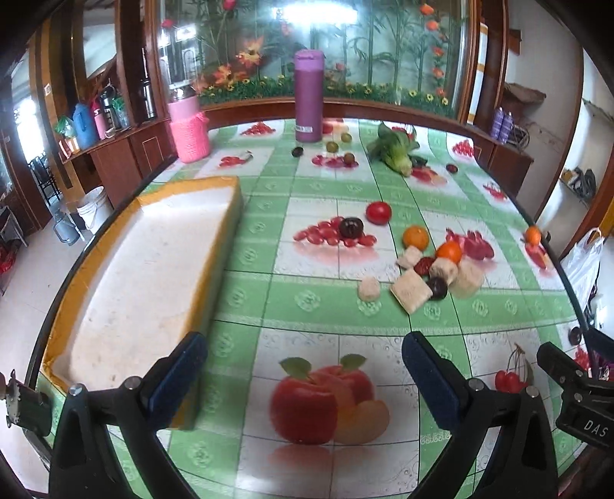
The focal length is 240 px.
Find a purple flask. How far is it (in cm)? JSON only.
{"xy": [308, 101], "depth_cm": 41.2}
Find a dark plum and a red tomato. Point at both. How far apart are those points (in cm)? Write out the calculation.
Dark plum: pixel (350, 227), depth: about 25.9 cm
Red tomato: pixel (378, 212), depth: about 27.1 cm
Gap across the image: about 4.3 cm
Depth gap = 27.1 - 25.9 = 1.2 cm
Distance = sqrt(gap across the image^2 + depth gap^2) = sqrt(4.3^2 + 1.2^2) = 4.5 cm
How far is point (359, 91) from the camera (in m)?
0.995
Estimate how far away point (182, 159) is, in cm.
43.1
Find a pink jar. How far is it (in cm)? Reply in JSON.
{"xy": [189, 128], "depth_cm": 37.9}
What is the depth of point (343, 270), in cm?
23.9
